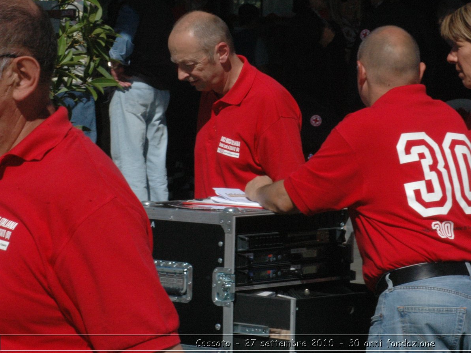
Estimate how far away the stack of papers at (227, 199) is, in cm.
596.1
